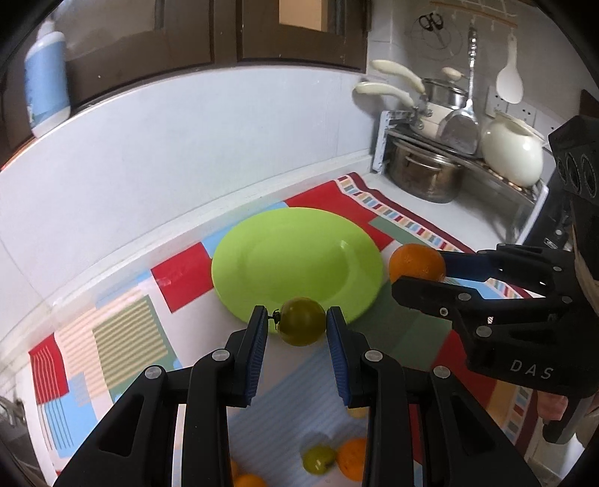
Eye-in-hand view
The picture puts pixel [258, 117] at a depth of 28.0 cm.
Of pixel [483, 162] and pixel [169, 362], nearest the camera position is pixel [169, 362].
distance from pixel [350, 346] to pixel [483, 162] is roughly 49.2 cm
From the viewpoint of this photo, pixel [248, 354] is 8.0 cm away.
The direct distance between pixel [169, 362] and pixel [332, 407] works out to 17.1 cm.
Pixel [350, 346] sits 8.5 cm from the camera.
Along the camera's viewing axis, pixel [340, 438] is 15.2 cm out.
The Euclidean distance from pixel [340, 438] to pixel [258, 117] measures 38.8 cm.
